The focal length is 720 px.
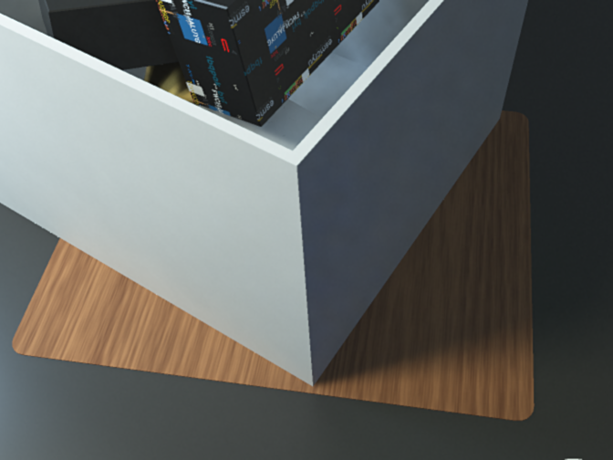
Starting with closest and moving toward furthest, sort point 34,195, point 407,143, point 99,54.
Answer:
point 407,143 → point 99,54 → point 34,195

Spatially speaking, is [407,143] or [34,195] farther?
[34,195]

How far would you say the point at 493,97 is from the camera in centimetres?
57.2

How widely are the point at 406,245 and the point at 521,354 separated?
0.11 m

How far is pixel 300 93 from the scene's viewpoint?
0.65m

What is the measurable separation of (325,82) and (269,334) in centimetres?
28.6

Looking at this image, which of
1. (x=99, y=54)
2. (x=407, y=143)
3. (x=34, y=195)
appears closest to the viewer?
(x=407, y=143)

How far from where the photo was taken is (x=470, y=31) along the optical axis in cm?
44.1

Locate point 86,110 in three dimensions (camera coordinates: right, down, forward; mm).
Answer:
(-116, -63, 388)

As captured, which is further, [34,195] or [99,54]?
[34,195]

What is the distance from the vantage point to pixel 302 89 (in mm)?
657

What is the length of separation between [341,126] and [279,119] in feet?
0.65

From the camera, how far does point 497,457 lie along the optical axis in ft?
1.48

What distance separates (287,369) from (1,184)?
26.2cm

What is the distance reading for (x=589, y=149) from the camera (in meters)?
0.61

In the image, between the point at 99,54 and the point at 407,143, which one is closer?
the point at 407,143

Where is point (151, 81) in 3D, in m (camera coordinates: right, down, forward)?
(-0.109, -0.105, 0.517)

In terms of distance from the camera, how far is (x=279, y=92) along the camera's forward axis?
1.596 ft

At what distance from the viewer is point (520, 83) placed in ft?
2.16

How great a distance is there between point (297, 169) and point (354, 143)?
5.4cm

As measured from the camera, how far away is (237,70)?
17.77 inches

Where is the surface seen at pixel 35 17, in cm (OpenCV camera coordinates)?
(-24.3, -19.0, 66.1)

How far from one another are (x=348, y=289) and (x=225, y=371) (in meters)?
0.11
